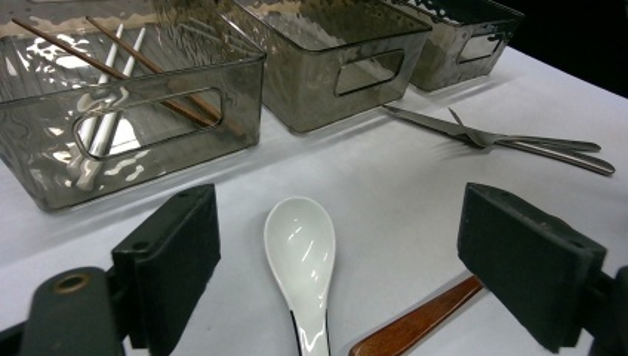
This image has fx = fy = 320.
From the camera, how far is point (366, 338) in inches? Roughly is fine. Close to 6 inches.
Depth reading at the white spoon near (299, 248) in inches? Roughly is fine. It's 7 inches away.
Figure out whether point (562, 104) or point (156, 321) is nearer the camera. Point (156, 321) is in front.
